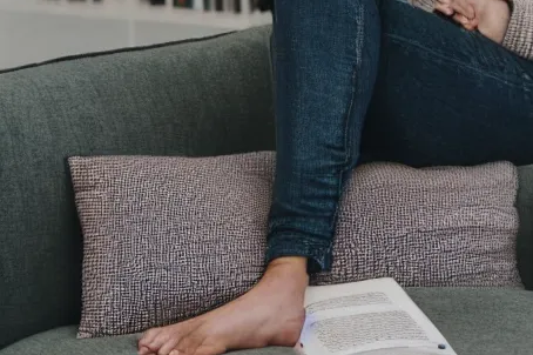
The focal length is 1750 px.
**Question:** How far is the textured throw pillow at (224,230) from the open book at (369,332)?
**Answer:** It's about 0.27 m.

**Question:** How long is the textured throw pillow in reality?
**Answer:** It comes to about 0.57 m.

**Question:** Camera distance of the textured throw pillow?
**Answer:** 2.28 m or so.

